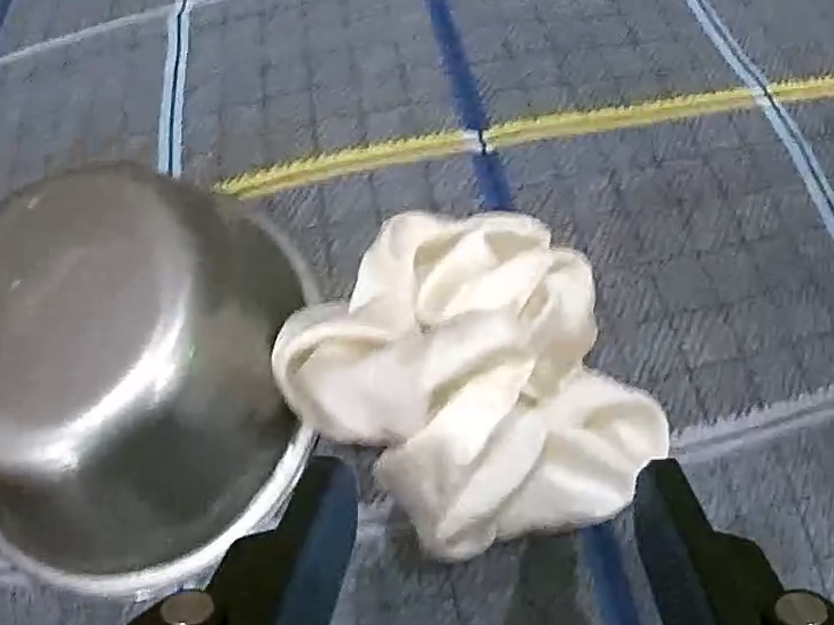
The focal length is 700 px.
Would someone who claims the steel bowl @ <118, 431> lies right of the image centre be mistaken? yes
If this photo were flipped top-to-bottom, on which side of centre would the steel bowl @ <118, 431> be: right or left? left
